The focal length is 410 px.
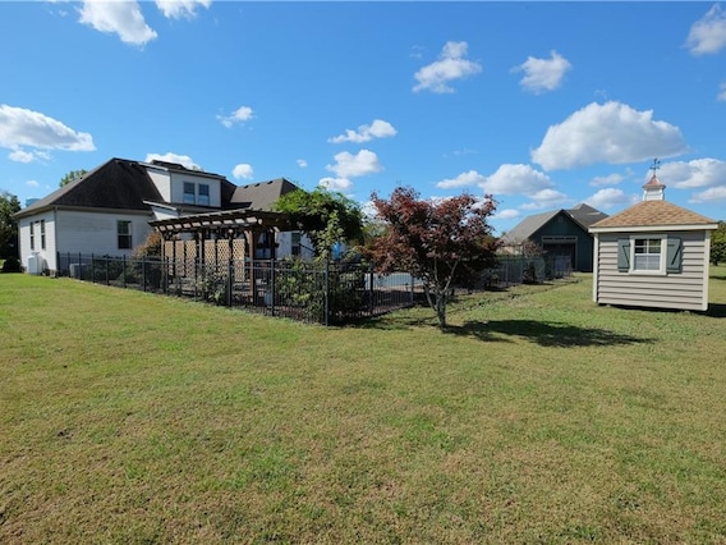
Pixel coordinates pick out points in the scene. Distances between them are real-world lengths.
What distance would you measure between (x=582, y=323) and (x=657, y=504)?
7469mm

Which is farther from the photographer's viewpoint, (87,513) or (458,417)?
(458,417)

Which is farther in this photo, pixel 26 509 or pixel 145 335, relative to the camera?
pixel 145 335

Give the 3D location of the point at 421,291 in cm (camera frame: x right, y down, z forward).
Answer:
(188, 61, 1354)

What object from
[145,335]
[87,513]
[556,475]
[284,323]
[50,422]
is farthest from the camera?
[284,323]

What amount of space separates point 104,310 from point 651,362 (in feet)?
37.0

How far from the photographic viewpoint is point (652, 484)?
2972mm

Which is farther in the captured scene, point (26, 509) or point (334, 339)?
point (334, 339)

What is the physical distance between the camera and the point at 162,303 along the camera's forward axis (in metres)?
11.2

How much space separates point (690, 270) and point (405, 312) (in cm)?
740

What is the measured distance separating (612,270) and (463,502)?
1154 cm

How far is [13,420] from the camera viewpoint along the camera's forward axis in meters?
3.68

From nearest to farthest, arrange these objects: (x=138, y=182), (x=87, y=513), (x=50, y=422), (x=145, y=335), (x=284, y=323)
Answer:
(x=87, y=513) → (x=50, y=422) → (x=145, y=335) → (x=284, y=323) → (x=138, y=182)

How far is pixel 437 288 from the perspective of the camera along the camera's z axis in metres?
8.55

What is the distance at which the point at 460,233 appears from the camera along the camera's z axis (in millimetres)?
8000

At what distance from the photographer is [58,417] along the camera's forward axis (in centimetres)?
378

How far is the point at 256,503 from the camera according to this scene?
2.62 metres

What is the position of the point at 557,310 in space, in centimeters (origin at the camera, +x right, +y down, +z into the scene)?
(535, 104, 1157)

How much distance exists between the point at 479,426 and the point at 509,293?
42.7 ft

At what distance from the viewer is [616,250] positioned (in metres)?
11.9

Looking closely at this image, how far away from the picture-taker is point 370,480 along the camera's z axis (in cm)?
292

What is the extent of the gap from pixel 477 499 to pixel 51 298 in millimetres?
13614

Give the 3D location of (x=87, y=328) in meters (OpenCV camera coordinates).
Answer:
(-5.36, 1.08, 7.81)
